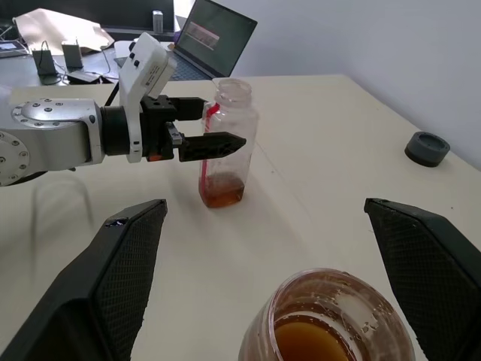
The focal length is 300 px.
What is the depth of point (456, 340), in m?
0.063
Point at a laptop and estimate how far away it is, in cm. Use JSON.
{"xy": [216, 34], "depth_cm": 96.3}
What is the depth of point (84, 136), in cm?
25.9
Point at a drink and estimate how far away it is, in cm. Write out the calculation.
Position in the image: (221, 189)
Edge pixels: (199, 191), (243, 187)
Size in pixels = √((243 - 199)² + (191 - 187)²) = 44 px
Real size ≈ 5.5 cm
Depth = focal length · real size / size in pixels = 300 · 5.5 / 44 = 37.5 cm
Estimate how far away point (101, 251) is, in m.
0.066
